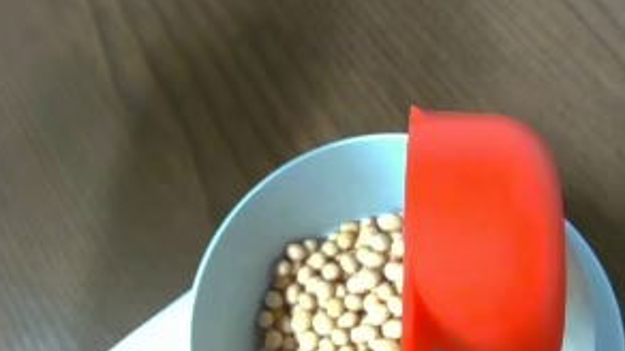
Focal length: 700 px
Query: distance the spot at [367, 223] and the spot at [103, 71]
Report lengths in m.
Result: The spot at [103, 71] lies at a distance from the spot at [367, 223] of about 0.176 m.
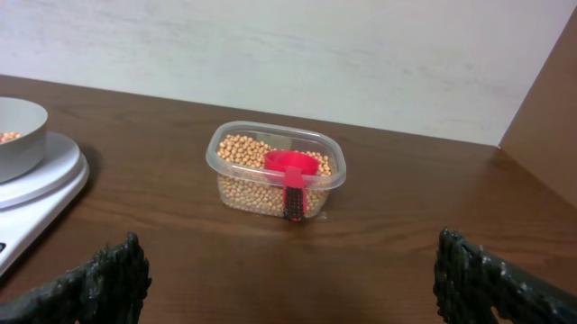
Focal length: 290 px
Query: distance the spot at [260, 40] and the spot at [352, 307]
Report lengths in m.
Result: The spot at [352, 307] lies at a distance from the spot at [260, 40] of about 0.459 m.
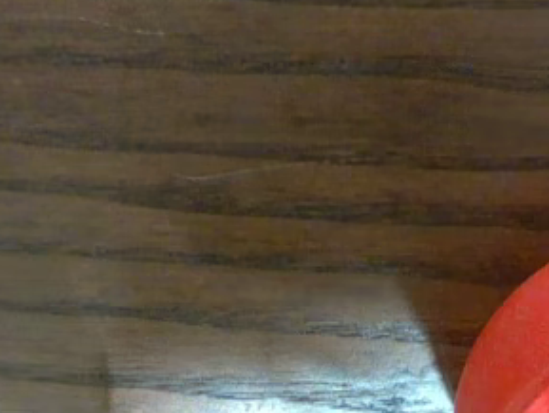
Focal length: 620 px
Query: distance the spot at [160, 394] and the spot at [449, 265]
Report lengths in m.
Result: The spot at [449, 265] lies at a distance from the spot at [160, 394] of about 0.053 m.
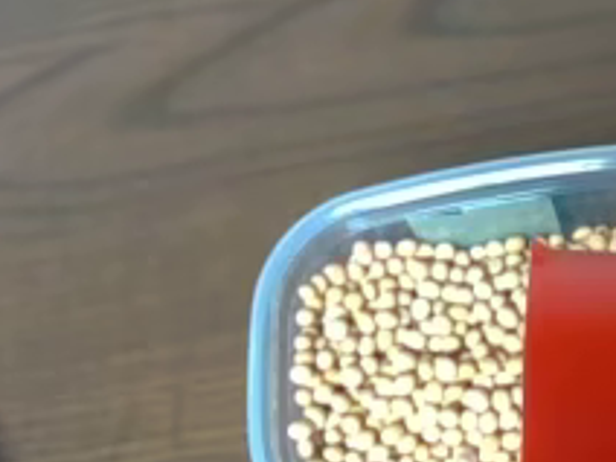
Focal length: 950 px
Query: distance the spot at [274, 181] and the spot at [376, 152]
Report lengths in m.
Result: The spot at [376, 152] lies at a distance from the spot at [274, 181] of about 0.046 m.
